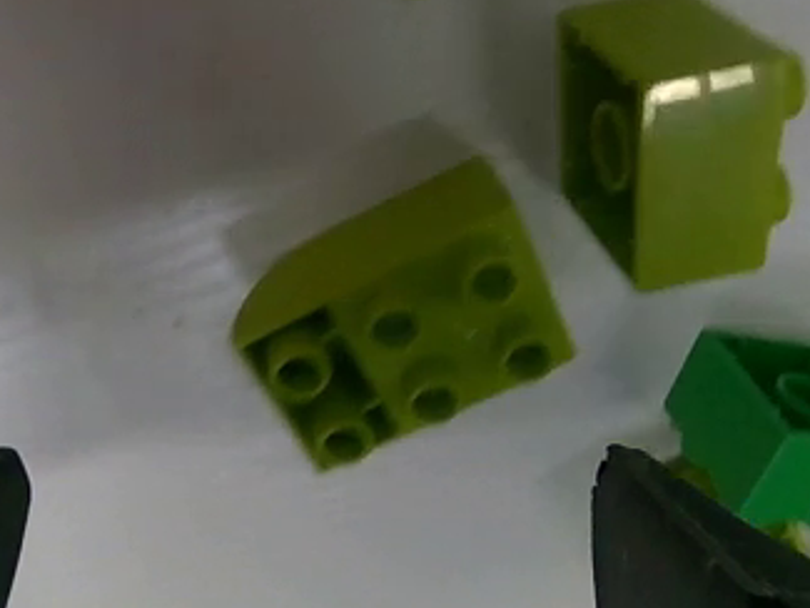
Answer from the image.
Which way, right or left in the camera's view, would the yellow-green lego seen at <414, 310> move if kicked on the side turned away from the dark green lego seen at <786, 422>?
Right.

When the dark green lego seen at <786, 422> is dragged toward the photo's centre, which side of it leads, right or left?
Left.

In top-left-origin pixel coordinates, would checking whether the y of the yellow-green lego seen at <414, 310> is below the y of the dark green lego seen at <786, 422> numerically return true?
Yes.

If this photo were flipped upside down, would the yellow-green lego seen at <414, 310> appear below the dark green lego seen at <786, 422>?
Yes.

